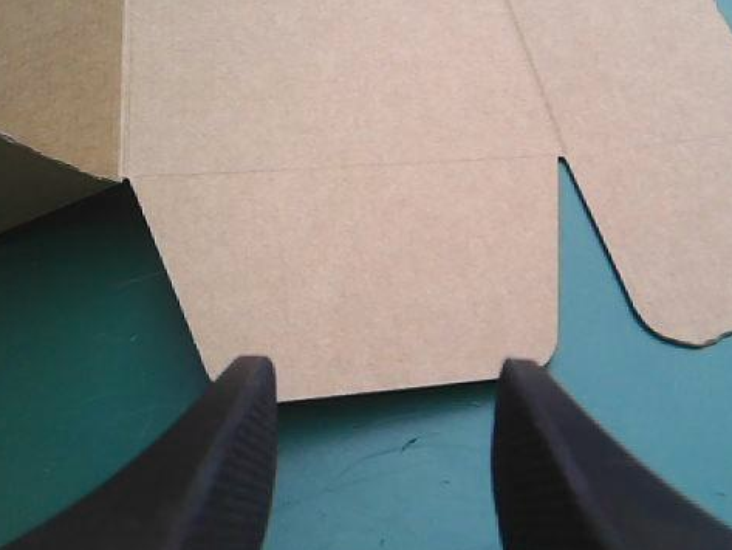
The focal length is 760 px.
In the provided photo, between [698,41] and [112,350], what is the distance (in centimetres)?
29.9

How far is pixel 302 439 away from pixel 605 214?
0.495 ft

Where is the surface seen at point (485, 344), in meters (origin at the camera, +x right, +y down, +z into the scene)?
(0.044, 0.025, 0.282)

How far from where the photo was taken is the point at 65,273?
317mm

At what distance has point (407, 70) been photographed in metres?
0.357

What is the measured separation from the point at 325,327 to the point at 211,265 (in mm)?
50

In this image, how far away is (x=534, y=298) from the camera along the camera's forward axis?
0.293 metres

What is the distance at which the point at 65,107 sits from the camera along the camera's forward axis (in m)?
0.338

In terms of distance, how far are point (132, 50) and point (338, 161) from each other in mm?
120

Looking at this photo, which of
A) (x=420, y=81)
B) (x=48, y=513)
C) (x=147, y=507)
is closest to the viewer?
(x=147, y=507)

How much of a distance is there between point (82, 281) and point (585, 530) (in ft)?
0.899

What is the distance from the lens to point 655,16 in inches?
14.54

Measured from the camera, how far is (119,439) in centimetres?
28.1

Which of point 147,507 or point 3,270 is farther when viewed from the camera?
point 3,270

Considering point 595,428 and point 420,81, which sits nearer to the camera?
point 595,428

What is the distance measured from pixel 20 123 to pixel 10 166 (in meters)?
0.087

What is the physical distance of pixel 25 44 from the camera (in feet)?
1.208

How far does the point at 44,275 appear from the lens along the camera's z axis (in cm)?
31.8

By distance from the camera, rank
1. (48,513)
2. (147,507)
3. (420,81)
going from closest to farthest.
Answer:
1. (147,507)
2. (48,513)
3. (420,81)

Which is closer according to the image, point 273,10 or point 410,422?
point 410,422

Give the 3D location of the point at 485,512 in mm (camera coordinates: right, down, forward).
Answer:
(39, 78, 261)

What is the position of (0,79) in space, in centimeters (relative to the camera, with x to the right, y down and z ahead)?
(-17.2, -9.2, 35.9)

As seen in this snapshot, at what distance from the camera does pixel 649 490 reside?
8.4cm
